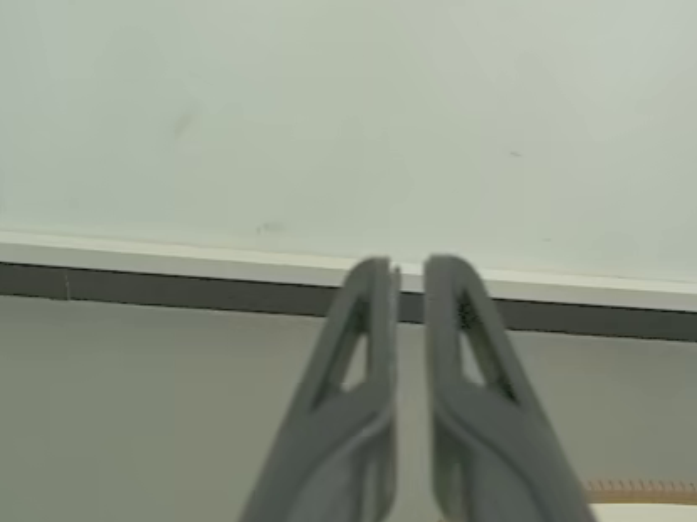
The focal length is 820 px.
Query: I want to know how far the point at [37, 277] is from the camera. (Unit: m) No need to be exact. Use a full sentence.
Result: The distance from the camera to the point at [37, 277] is 0.77 meters.
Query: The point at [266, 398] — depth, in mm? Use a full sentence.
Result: The range from the camera to the point at [266, 398] is 718 millimeters.
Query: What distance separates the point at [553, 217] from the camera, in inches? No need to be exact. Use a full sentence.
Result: From where the picture was taken, the point at [553, 217] is about 29 inches away.
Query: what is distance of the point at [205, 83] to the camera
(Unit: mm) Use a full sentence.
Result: Looking through the camera, the point at [205, 83] is about 653 millimeters away.
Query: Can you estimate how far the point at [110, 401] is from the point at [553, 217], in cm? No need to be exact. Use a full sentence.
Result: The Euclidean distance from the point at [553, 217] to the point at [110, 401] measures 41 centimeters.
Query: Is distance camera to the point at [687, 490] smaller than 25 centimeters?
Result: no
